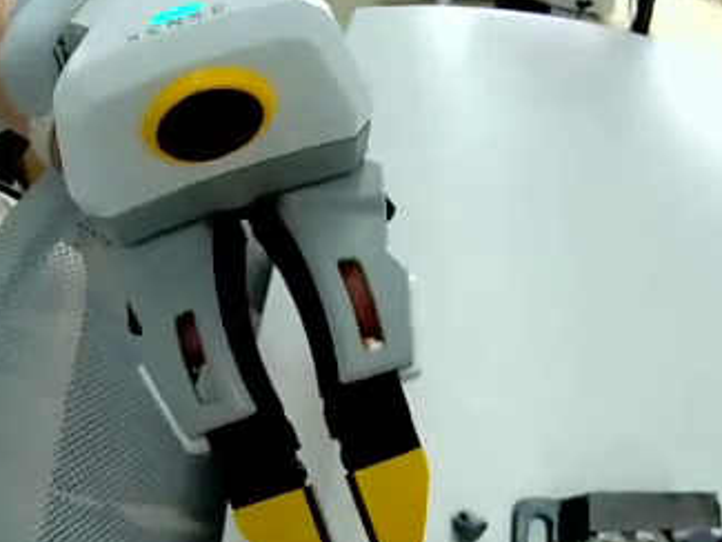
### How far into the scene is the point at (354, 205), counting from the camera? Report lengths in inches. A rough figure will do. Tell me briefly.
In this image, the depth of the point at (354, 205) is roughly 5 inches.

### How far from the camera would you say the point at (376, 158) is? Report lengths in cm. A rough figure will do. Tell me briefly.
The camera is separated from the point at (376, 158) by 39 centimeters.

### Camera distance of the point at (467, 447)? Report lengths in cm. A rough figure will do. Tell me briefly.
The point at (467, 447) has a depth from the camera of 24 centimeters.

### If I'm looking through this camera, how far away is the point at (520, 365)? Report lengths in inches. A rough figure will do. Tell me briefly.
The point at (520, 365) has a depth from the camera of 11 inches.

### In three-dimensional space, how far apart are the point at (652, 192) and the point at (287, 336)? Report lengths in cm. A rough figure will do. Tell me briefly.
Going straight from the point at (652, 192) to the point at (287, 336) covers 33 centimeters.

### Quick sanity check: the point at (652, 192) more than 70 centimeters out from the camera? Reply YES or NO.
NO

